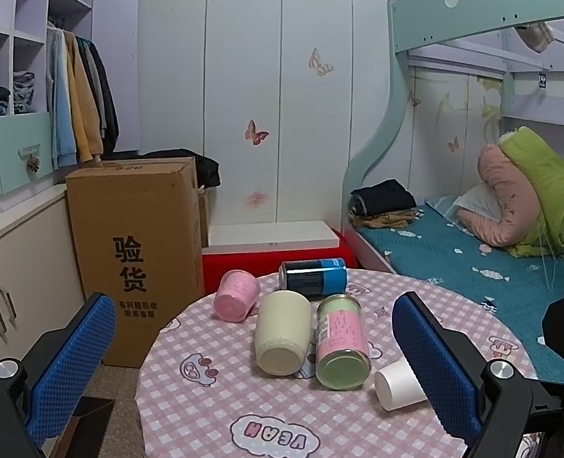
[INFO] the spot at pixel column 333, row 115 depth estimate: 182.5 cm.
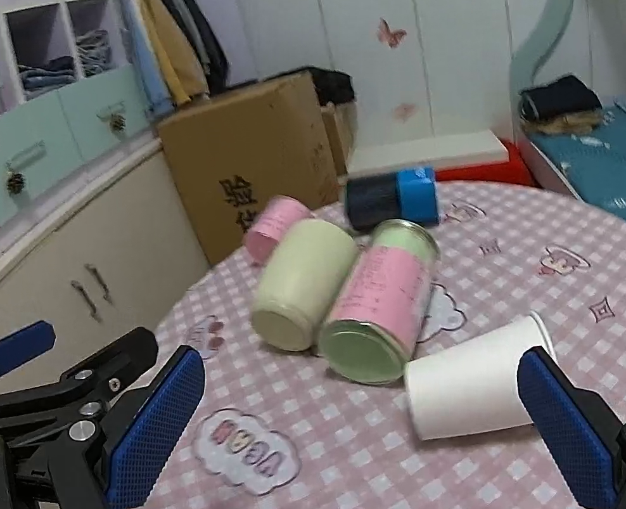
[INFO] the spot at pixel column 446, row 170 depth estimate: 139.5 cm.
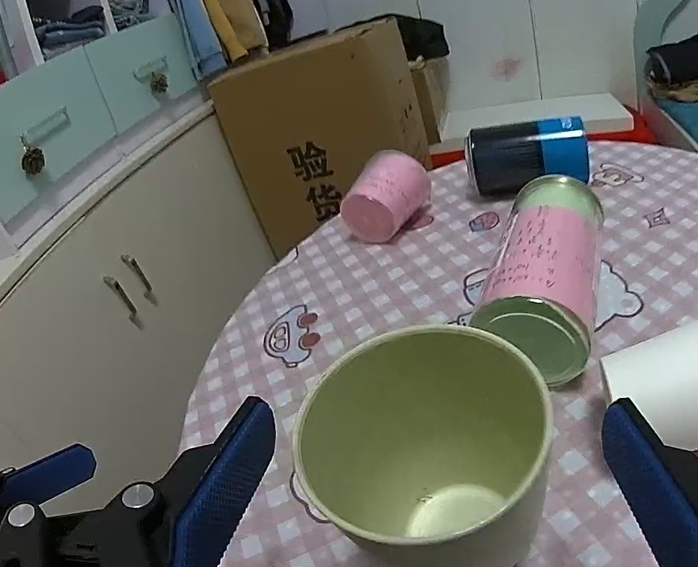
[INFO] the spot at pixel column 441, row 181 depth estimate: 48.3 cm.
